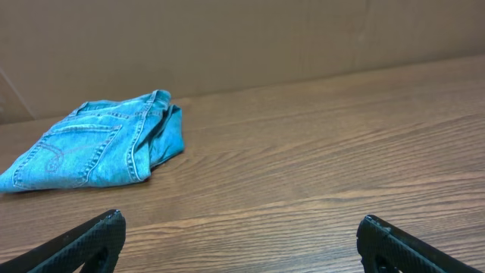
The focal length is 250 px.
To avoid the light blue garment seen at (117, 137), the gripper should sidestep right.
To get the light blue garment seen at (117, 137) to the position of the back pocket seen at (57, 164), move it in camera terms 6.9 cm to the left, 3.9 cm down and 3.8 cm back.
